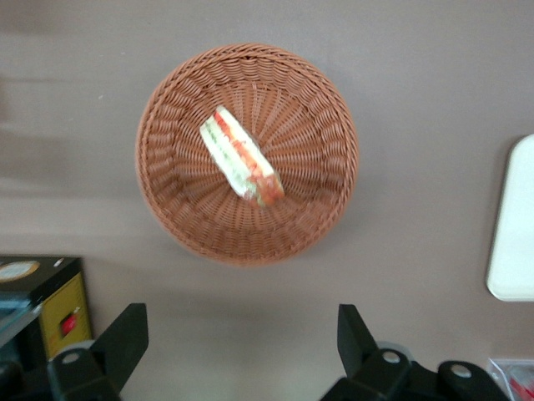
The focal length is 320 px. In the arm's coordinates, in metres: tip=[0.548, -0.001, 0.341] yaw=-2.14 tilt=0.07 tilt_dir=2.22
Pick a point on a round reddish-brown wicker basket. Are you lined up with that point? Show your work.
Round reddish-brown wicker basket: pixel (304, 154)
Where the gripper would land: (262, 207)
Gap right in the picture ≈ 0.058 m
Gap up in the picture ≈ 0.051 m
Picture right, in the arm's axes = (cos(yaw), sin(yaw)) = (cos(-2.14), sin(-2.14)) = (-0.539, -0.842)
Picture up, in the arm's axes = (-sin(yaw), cos(yaw)) = (0.842, -0.539)
Move = gap right × picture right + gap up × picture up = 0.058 × (-0.539, -0.842) + 0.051 × (0.842, -0.539) = (0.012, -0.076) m
New position = tip + move = (0.548, -0.001) + (0.012, -0.076) = (0.560, -0.077) m
Distance to move = √(0.012² + (-0.076)²) = 0.077 m
Lined up (within 0.02 m)? 0.077 ≥ 0.02, so no
